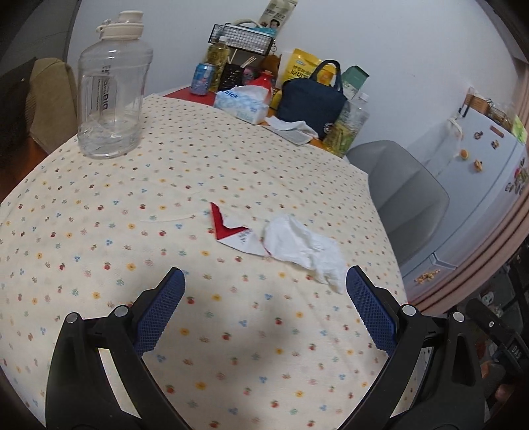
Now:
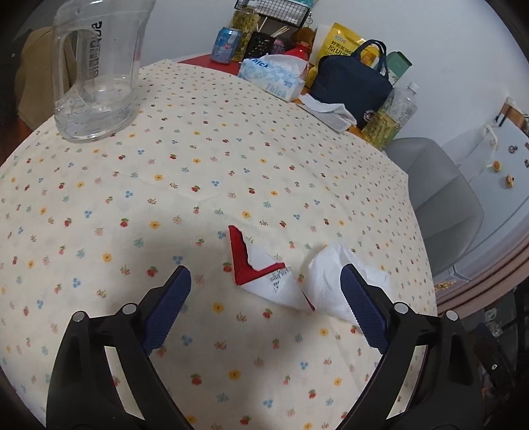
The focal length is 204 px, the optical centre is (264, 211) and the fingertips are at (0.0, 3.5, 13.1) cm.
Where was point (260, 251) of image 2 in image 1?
[232, 221]
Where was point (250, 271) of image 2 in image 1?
[225, 231]
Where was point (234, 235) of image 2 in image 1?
[215, 210]
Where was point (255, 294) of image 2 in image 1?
[229, 246]
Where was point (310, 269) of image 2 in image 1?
[267, 230]
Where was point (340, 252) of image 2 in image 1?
[289, 221]
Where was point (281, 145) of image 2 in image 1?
[247, 158]
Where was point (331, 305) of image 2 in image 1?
[283, 252]
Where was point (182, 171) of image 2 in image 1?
[178, 177]
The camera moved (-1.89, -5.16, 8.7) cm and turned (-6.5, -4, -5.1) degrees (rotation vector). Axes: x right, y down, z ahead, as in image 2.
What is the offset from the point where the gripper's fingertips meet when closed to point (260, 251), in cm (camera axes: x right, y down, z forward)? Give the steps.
In image 1: (232, 221)
Lens distortion: small
Corrected for the turn = (232, 221) rotated by (6.5, 4, 5.1) degrees = (247, 196)
Disparity in y = 196 - 251 = -55 px
Pixels from centre = 196 - 211 = -15 px
Depth = (focal length · move down - pixels from centre · move ahead) / disparity = (204 · (-5.16) - (-15) · 8.7) / (-55) = (-1052.64 - (-130.5)) / (-55) = -922.14 / (-55) = 16.8 cm
Right of the camera = (x - centre x) · depth / focal length = (260 - 264) · 16.8 / 204 = -0.3 cm
Down from the camera = (y - centre y) · depth / focal length = (251 - 211) · 16.8 / 204 = 3.3 cm
Offset = (right, down, depth) - fingertips = (-0.3, 3.3, 16.8) - (0.0, 3.5, 13.1) = (-0.3, -0.2, 3.7) cm
Is that point where the fingertips would close? no
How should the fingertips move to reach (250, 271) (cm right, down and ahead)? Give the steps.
In image 1: (225, 231)
Lens distortion: small
Corrected for the turn = (225, 231) rotated by (6.5, 4, 5.1) degrees = (239, 205)
Disparity in y = 205 - 271 = -66 px
Pixels from centre = 205 - 211 = -6 px
Depth = (focal length · move down - pixels from centre · move ahead) / disparity = (204 · (-5.16) - (-6) · 8.7) / (-66) = (-1052.64 - (-52.2)) / (-66) = -1000.44 / (-66) = 15.2 cm
Right of the camera ≈ -1.1 cm
Down from the camera ≈ 4.6 cm
Offset = (right, down, depth) - fingertips = (-1.1, 4.6, 15.2) - (0.0, 3.5, 13.1) = (-1.1, 1.1, 2.1) cm
Is that point where the fingertips would close? no
